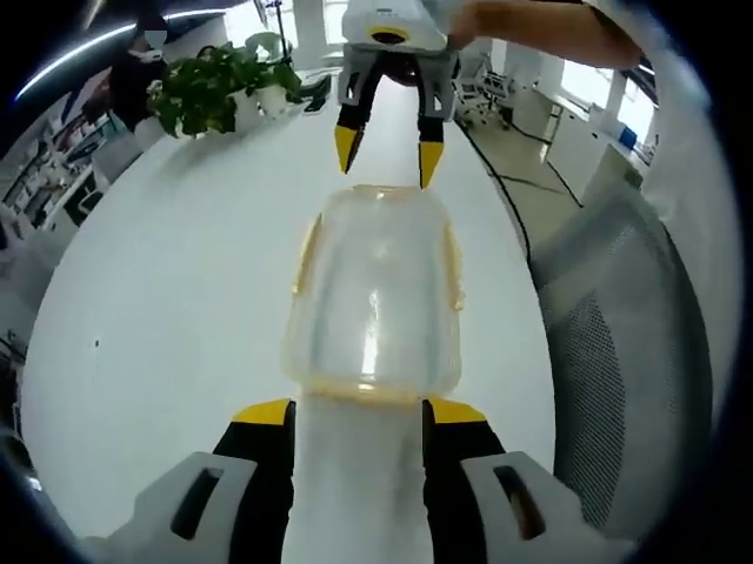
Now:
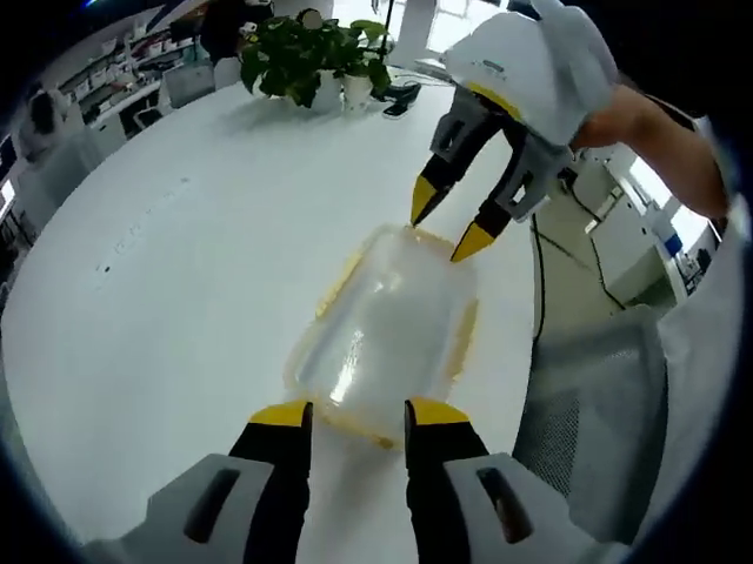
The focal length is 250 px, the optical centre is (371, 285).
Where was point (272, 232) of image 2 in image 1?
[233, 249]
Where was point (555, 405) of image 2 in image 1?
[578, 318]
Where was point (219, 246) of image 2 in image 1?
[188, 282]
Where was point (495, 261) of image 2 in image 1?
[458, 199]
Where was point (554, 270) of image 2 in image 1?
[525, 205]
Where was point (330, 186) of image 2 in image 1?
[274, 190]
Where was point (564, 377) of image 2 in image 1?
[571, 283]
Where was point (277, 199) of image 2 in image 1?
[229, 219]
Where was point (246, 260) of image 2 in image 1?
[216, 284]
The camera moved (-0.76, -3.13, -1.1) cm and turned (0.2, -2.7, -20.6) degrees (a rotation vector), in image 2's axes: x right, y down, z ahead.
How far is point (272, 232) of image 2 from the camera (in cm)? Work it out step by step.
Same point in image 1: (233, 249)
Lens distortion: too large to triangulate
Depth by eye ≈ 29.3 cm
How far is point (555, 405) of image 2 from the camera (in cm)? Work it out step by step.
Same point in image 1: (578, 318)
Lens distortion: too large to triangulate
Depth by eye ≈ 21.6 cm
